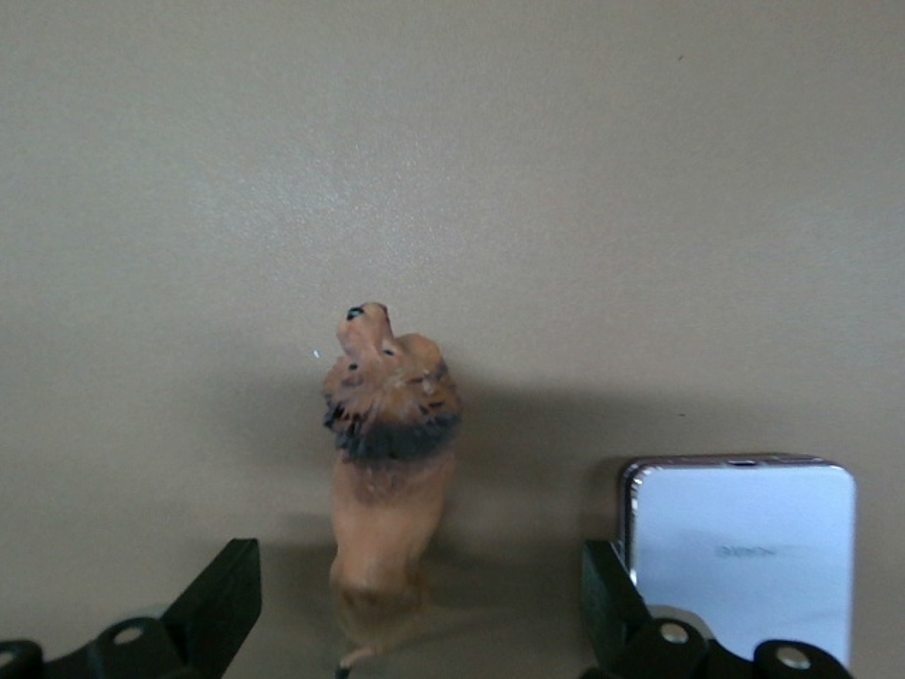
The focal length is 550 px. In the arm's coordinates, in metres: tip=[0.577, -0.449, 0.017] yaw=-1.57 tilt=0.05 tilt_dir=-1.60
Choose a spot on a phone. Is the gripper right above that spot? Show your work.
Phone: at (733, 541)
Going straight down, the gripper lands at: (422, 552)
Error right in the image ≈ 0.106 m
Error up in the image ≈ -0.009 m
Image right, in the arm's axes = (cos(yaw), sin(yaw)) = (cos(-1.57), sin(-1.57)) = (0.001, -1.000)
Image up, in the arm's axes = (-sin(yaw), cos(yaw)) = (1.000, 0.001)
Move = error right × image right + error up × image up = 0.106 × (0.001, -1.000) + (-0.009) × (1.000, 0.001) = (-0.009, -0.106) m
New position = tip + move = (0.577, -0.449) + (-0.009, -0.106) = (0.568, -0.555) m
Distance to move = √((-0.009)² + (-0.106)²) = 0.106 m
Lined up (within 0.02 m)? 0.106 ≥ 0.02, so no
